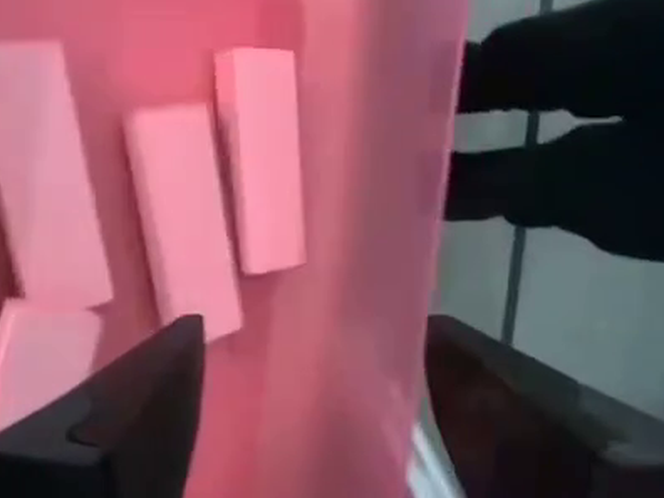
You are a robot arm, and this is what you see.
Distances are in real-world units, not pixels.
The distance from the spot at <103, 203> to the spot at <559, 470> is 14.3 cm.
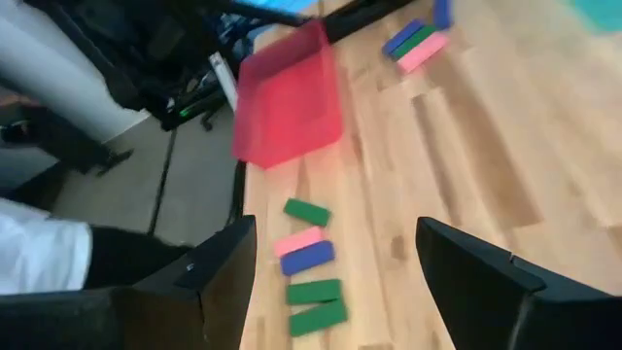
The distance from the spot at <383, 24> to the spot at <59, 206> is 364.2 cm.
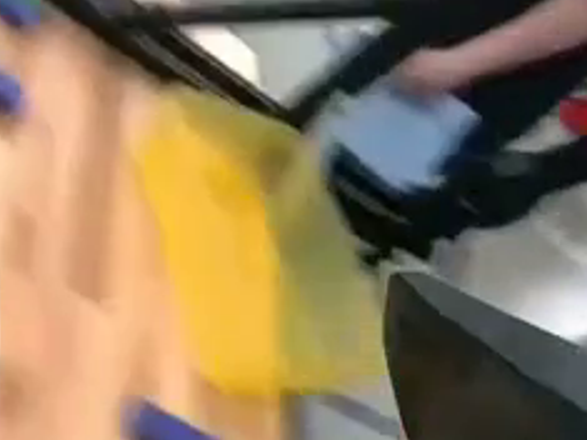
The distance from the spot at <171, 293> to the spot at <166, 133> is 14.6 cm.
